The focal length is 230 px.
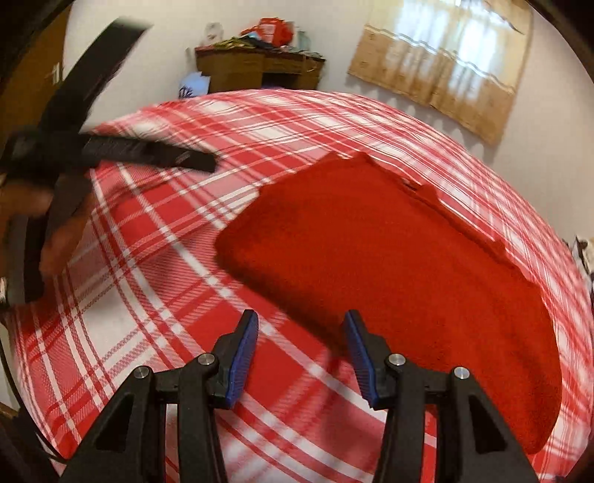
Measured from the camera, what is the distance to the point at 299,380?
0.109 m

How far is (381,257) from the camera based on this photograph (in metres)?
0.159

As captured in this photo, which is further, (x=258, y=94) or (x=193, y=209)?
(x=258, y=94)

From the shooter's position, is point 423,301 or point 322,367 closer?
point 322,367

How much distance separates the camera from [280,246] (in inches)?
6.06

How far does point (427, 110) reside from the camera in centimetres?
142.0

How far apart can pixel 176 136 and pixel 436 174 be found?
1.543 ft

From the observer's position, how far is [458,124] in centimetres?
130.6

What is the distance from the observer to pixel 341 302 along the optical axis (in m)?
0.132

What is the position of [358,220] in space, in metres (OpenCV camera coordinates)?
(0.049, -0.029, 0.181)

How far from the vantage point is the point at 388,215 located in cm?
19.8

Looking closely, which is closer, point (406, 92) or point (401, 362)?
point (401, 362)

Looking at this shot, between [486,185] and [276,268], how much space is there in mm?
710

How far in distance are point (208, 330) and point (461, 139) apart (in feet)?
7.033

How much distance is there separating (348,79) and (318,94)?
5.117 feet

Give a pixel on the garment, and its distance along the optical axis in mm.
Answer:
(389,260), 159 mm

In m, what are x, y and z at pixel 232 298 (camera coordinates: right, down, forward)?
(-0.041, 0.026, 0.134)

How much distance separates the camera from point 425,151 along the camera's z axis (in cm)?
47.5
